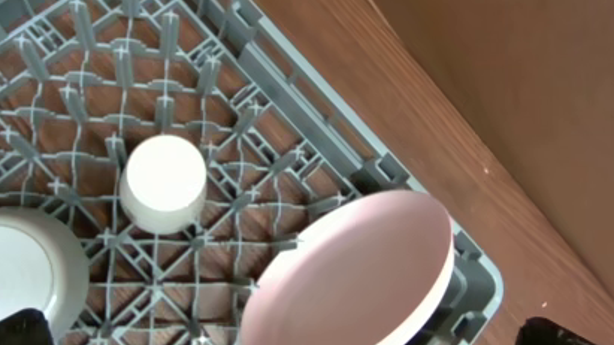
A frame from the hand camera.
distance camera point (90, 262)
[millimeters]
Roughly 412 mm.
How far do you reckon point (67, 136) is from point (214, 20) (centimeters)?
It's about 17.6 cm.
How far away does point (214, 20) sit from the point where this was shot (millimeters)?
Depth: 467 mm.
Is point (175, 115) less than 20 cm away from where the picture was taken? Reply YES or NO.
NO
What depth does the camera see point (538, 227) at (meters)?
Estimated at 0.590 m.
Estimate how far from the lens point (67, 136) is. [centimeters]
43.2 cm from the camera.
